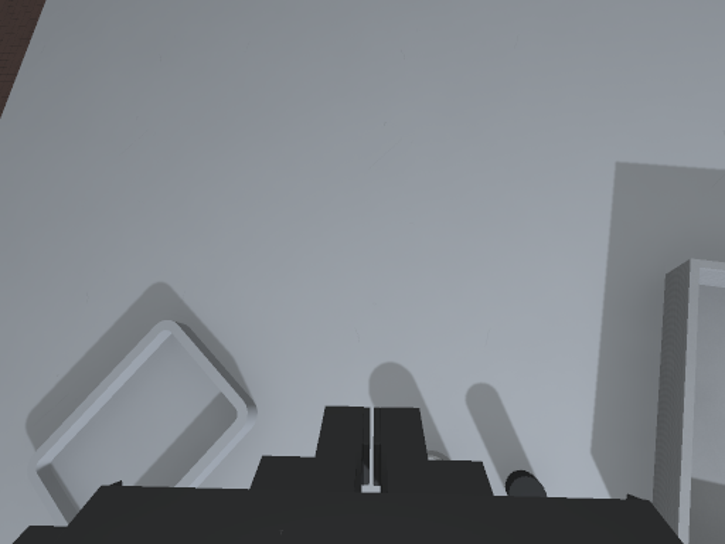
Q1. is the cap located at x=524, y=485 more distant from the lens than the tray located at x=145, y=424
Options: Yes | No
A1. No

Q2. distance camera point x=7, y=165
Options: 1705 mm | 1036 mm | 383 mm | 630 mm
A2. 383 mm

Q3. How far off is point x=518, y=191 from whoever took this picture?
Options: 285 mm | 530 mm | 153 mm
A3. 285 mm

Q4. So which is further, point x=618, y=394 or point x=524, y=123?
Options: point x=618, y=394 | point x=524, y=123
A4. point x=524, y=123

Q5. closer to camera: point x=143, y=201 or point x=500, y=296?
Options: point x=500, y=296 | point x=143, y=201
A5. point x=500, y=296

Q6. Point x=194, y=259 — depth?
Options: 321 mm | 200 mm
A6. 321 mm

